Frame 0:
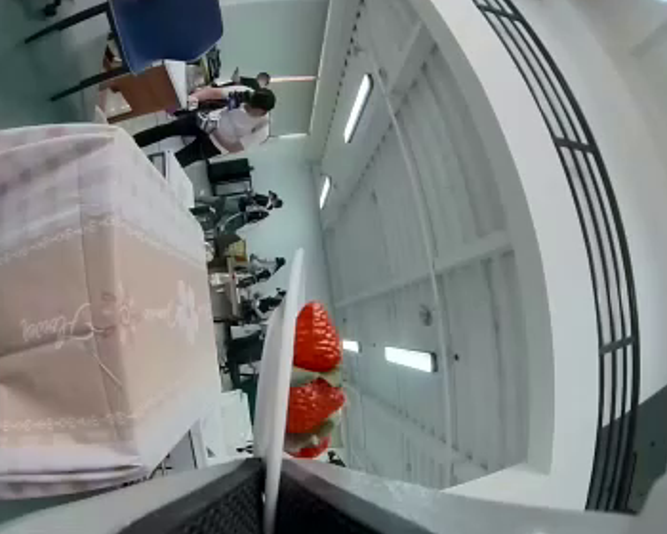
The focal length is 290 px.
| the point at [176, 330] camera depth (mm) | 591 |
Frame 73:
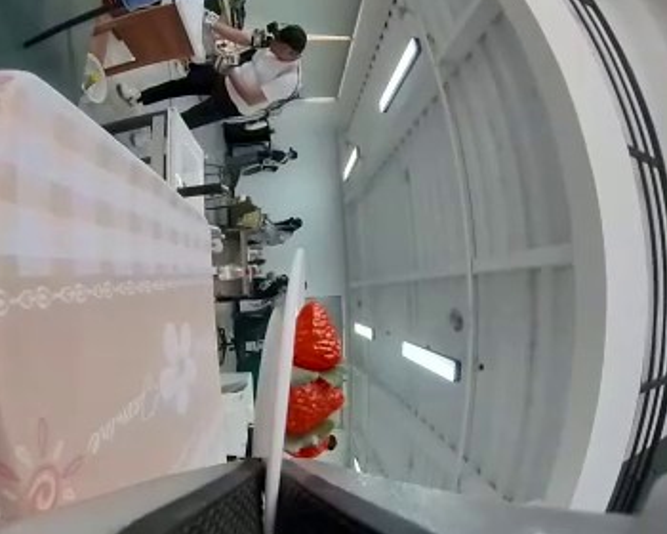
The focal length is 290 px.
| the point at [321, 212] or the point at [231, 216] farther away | point at [321, 212] |
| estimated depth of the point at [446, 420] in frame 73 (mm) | 3031 |
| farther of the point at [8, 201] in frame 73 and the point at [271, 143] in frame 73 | point at [271, 143] in frame 73 |
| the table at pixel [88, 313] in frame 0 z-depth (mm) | 339 |
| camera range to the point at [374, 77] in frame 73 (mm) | 4313 |
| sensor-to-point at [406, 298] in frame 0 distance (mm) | 3690 |
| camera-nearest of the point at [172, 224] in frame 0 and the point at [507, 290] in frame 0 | point at [172, 224] in frame 0 |
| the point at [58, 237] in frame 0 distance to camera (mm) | 351 |
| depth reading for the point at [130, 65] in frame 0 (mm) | 1005 |
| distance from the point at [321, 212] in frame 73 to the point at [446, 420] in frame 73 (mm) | 3824 |
